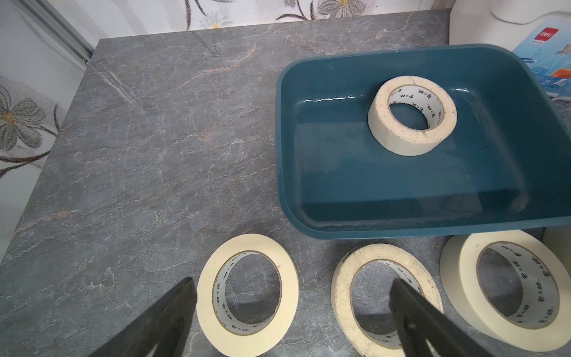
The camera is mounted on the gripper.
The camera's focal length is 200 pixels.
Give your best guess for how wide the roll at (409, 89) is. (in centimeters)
The roll at (409, 89) measures 12 cm across.
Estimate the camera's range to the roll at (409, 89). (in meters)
Relative to the camera, the roll at (409, 89) sits at a depth of 0.31 m.
